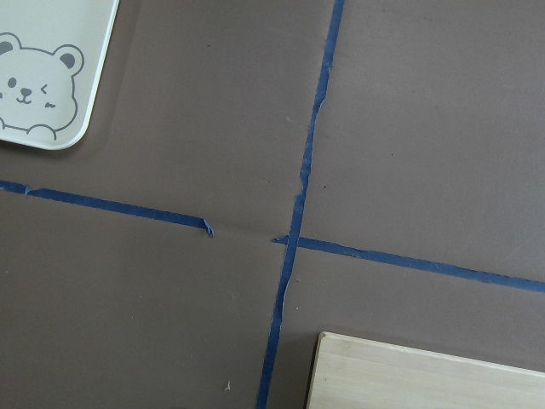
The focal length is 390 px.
* **lens-to-spot at (524, 325) distance (cm):** 37.6
* **the spot at (285, 358) depth (cm):** 37.8
* **the spot at (18, 162) distance from viewpoint (cm):** 39.7
* **range the spot at (285, 358) to the spot at (40, 261) (cm):** 26.0
